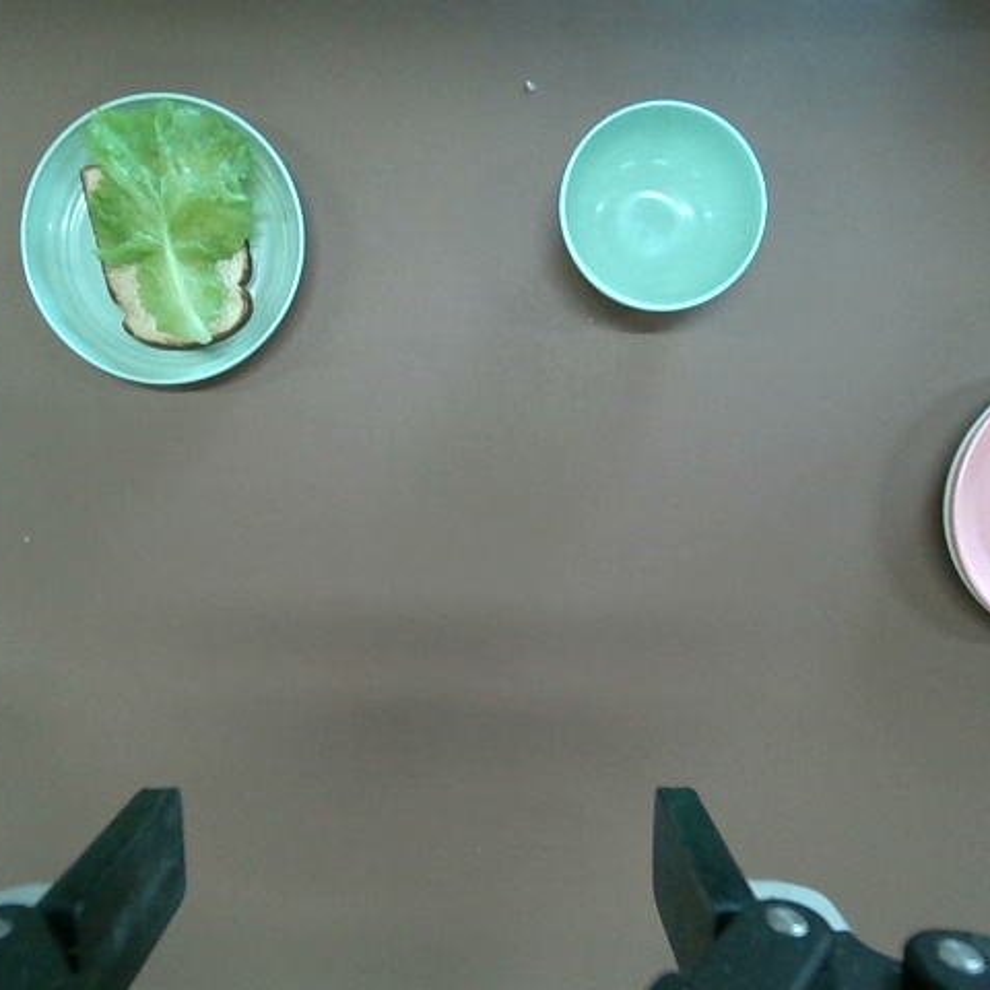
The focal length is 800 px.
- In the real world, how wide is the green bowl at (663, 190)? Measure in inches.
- 5.4 in.
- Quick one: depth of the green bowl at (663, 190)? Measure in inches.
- 21.7 in.
